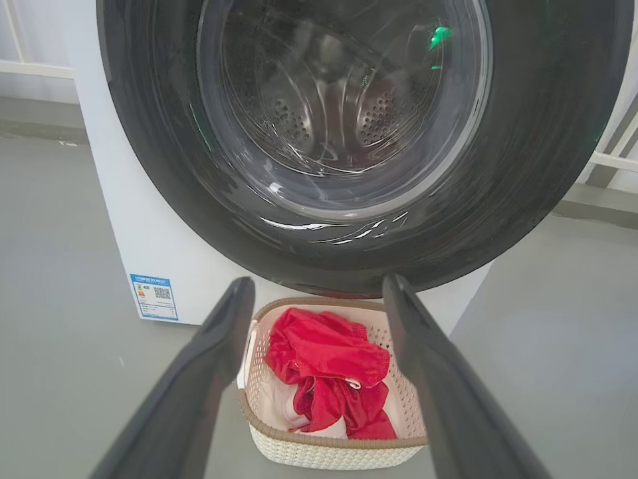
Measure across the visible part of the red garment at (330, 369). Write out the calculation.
True size ~ 15.6 cm
Endpoints: (330, 313), (330, 425)
Apparent size = 425 - 313 = 112 px
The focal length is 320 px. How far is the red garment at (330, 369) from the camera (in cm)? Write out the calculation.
Distance from the camera = focal length * true size / apparent size = 320 * 15.6 / 112 = 44.6 cm
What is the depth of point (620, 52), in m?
0.23
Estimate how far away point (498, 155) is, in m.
0.33
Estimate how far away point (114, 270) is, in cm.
70.0
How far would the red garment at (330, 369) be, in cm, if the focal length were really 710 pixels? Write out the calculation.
Distance from the camera = focal length * true size / apparent size = 710 * 15.6 / 112 = 98.9 cm
